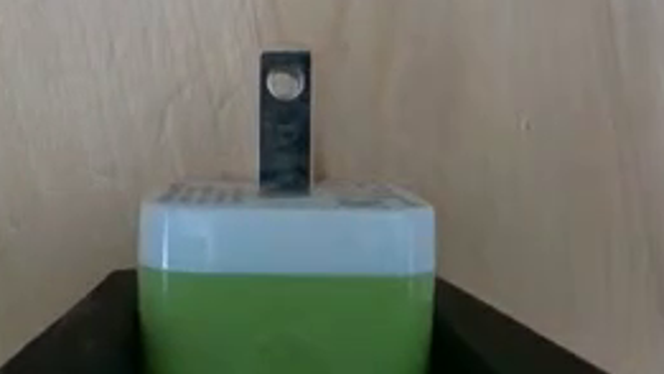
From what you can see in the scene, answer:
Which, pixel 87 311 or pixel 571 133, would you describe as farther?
pixel 571 133

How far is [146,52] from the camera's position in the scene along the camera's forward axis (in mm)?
112

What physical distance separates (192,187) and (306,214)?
26 mm

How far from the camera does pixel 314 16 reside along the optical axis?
0.11 meters

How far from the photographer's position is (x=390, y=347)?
0.277 ft

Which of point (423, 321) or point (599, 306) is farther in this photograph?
point (599, 306)

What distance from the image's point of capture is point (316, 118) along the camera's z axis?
0.12 metres

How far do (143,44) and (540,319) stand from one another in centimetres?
6.6

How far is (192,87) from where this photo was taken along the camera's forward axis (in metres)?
0.11

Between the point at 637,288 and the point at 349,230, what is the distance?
2.15 inches

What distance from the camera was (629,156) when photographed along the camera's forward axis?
0.388ft

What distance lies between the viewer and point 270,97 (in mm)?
104

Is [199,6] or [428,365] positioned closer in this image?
[428,365]

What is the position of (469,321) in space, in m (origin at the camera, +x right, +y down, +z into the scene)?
(0.014, 0.014, 0.092)

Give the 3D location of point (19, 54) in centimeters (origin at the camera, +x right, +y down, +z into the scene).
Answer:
(-4.4, -1.9, 11.1)

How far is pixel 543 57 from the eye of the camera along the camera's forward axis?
116mm

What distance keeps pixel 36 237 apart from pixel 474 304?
0.06m

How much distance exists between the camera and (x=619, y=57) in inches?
4.61

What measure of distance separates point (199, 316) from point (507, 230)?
5.2 centimetres

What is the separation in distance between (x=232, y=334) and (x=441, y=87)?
5.0 cm

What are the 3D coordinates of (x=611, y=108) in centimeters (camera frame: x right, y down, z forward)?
(3.6, -1.1, 11.8)
